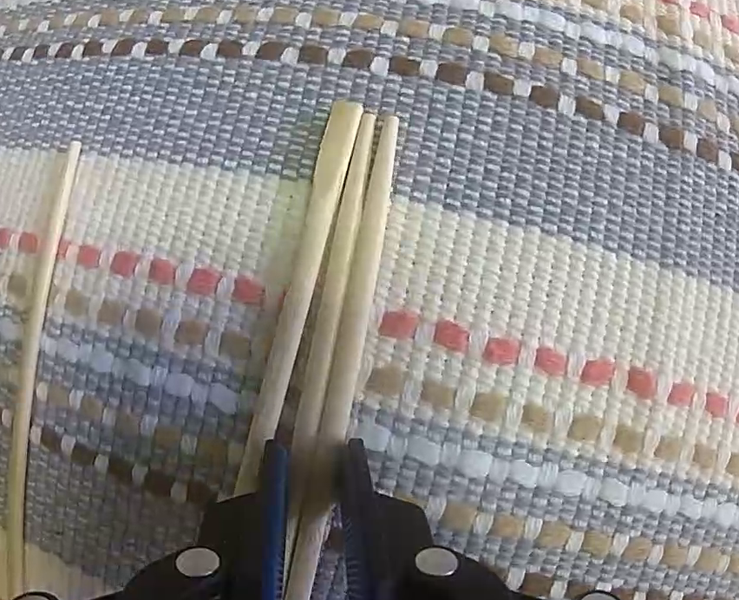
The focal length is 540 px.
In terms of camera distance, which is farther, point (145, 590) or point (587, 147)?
point (587, 147)

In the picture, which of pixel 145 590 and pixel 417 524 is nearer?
pixel 145 590

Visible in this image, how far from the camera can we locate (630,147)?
0.374 feet

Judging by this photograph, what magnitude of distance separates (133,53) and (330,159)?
0.228ft

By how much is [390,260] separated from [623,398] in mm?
60

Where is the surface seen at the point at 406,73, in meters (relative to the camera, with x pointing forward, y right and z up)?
(0.121, 0.010, 0.055)

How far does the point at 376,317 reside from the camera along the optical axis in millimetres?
115

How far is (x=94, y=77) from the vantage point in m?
0.129

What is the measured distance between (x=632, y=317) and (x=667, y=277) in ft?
0.045

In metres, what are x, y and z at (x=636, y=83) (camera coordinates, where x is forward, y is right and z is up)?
(0.116, 0.069, 0.055)

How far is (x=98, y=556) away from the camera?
0.372 ft

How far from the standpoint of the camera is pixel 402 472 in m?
0.110

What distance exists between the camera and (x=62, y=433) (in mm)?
117

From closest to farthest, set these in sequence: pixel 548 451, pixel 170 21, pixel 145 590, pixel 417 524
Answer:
pixel 145 590, pixel 417 524, pixel 548 451, pixel 170 21

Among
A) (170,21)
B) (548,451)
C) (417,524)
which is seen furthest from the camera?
(170,21)

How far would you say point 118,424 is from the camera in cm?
11.6

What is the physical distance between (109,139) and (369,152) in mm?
70

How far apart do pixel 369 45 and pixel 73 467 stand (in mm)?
131

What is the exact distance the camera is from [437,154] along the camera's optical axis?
0.118 m

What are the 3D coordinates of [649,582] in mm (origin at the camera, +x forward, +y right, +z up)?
(102, 69, -65)

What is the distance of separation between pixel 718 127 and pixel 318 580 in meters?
0.150

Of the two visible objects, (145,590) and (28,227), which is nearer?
(145,590)

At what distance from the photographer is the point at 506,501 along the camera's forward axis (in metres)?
0.107
